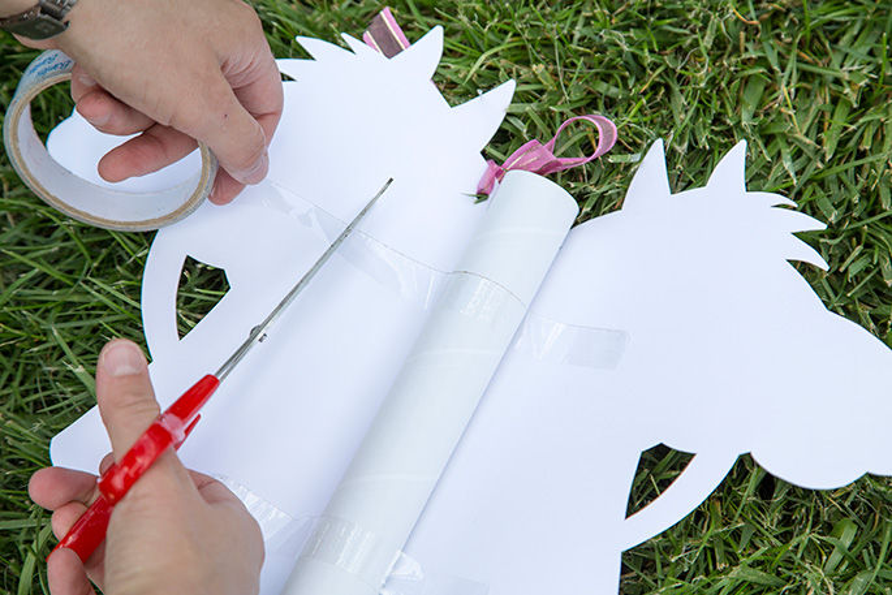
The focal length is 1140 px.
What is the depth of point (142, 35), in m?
0.470
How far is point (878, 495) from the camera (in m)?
0.535
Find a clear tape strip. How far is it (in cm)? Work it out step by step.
Position in the image: (475, 301)
Edge pixels: (264, 202), (616, 366)
Apparent span = √((616 - 264)² + (366 - 202)²) = 388 px
Actual span ≈ 17.7 cm
Depth = focal length × actual span / apparent span = 1140 × 17.7 / 388 = 52.0 cm
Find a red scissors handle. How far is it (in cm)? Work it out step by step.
Position in the image: (98, 521)
Edge pixels: (48, 556), (199, 415)
Apparent span = √((199 - 48)² + (556 - 415)²) = 207 px
Actual span ≈ 8.3 cm
Depth = focal length × actual span / apparent span = 1140 × 8.3 / 207 = 45.7 cm
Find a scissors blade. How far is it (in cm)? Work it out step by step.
Position in the image: (296, 290)
Edge pixels: (218, 376), (392, 179)
Apparent span = √((392 - 218)² + (376 - 179)²) = 263 px
Actual span ≈ 11.6 cm
Depth = focal length × actual span / apparent span = 1140 × 11.6 / 263 = 50.3 cm
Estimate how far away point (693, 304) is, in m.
0.519
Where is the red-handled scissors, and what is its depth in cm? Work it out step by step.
Position in the image: (179, 419)
Edge pixels: (51, 552), (392, 180)
Apparent span = √((392 - 51)² + (552 - 180)²) = 505 px
Actual span ≈ 19.9 cm
Depth = focal length × actual span / apparent span = 1140 × 19.9 / 505 = 44.9 cm
